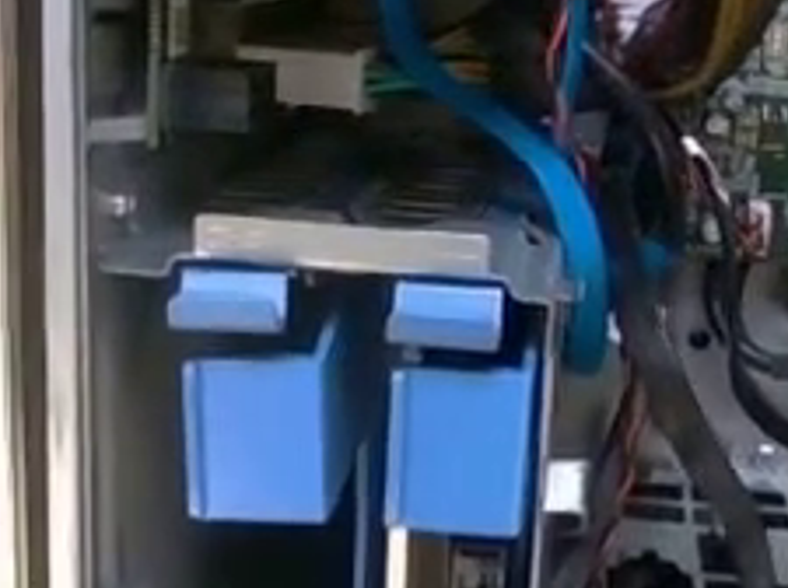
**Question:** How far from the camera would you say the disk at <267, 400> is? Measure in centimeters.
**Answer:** 21.0

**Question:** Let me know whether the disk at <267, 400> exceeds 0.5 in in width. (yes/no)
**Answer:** yes

